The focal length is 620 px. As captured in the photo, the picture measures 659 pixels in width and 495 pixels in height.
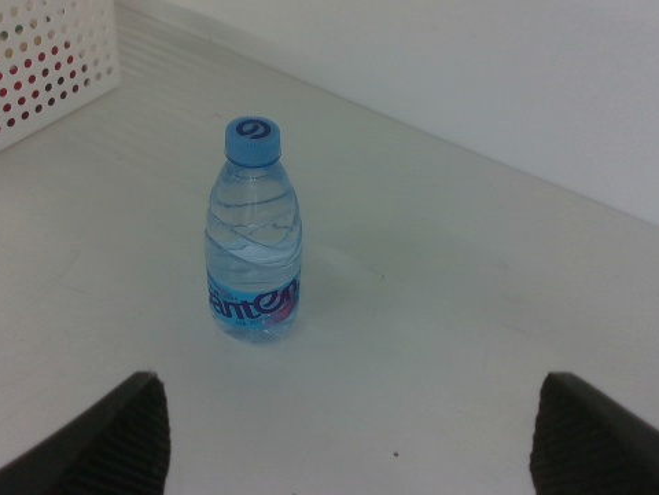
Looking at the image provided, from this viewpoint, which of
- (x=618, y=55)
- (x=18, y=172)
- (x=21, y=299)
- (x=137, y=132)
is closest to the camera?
(x=21, y=299)

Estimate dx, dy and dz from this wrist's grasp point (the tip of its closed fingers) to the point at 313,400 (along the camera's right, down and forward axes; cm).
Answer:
(-1.6, 7.3, 30.6)

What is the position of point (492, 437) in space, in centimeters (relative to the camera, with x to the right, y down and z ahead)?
(10.7, 12.5, 41.2)

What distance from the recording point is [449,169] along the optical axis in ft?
2.041

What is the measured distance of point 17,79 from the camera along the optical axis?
1.828 feet

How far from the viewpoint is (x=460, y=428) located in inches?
16.37

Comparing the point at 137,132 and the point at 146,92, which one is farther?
the point at 146,92

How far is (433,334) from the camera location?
18.53 inches

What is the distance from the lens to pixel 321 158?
62.4 cm

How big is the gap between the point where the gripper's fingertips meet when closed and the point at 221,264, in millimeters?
296

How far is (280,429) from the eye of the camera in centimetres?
40.8

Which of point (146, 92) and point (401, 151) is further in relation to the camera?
point (146, 92)

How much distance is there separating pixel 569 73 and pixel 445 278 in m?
0.211

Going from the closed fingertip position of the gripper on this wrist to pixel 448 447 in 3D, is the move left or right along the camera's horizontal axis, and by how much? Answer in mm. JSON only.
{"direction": "right", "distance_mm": 72}

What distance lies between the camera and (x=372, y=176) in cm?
60.6

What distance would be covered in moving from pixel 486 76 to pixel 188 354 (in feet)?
1.228

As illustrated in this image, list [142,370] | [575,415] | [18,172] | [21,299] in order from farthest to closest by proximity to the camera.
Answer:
[18,172] > [21,299] > [142,370] > [575,415]

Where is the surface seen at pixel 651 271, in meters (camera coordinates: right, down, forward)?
(0.273, 0.020, 0.533)

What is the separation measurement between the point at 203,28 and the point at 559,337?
0.562 meters

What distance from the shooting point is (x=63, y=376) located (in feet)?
1.405

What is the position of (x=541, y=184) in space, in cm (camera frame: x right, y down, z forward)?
(20.7, -6.1, 61.2)

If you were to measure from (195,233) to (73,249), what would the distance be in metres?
0.100

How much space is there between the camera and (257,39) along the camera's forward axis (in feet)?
2.409

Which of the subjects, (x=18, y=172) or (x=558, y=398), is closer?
(x=558, y=398)

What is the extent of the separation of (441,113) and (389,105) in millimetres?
63

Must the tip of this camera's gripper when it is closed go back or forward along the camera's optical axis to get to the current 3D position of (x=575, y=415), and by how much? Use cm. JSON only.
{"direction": "back", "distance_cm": 1.8}

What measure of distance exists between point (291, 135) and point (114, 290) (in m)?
0.258
